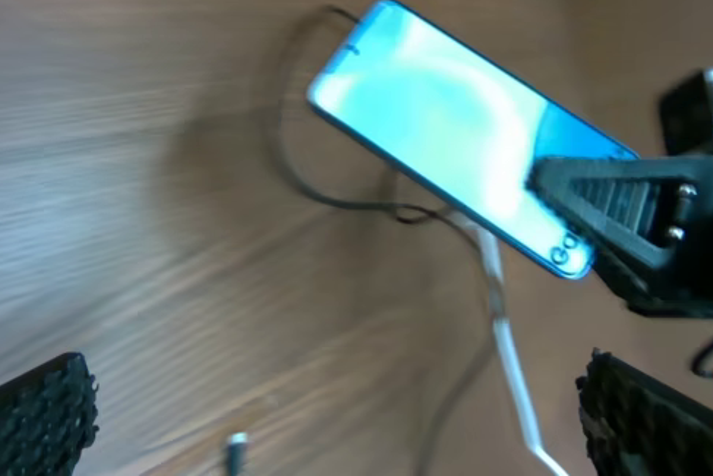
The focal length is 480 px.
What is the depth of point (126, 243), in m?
0.33
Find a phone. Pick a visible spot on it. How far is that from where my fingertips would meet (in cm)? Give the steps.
Where the fingertips would meet: at (321, 381), depth: about 9.5 cm
Phone: at (420, 97), depth: about 24.0 cm
Ahead = object depth - fingertip depth = 24.0 - 9.5 = 14.5 cm
Right of the fingertips: about 4.9 cm
Down from the fingertips: about -9.2 cm
Straight-line distance = sqrt(ahead^2 + right^2 + down^2) = sqrt(14.5^2 + 4.9^2 + (-9.2)^2) = 17.9 cm
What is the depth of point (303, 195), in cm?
43.1
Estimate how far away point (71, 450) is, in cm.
8.8
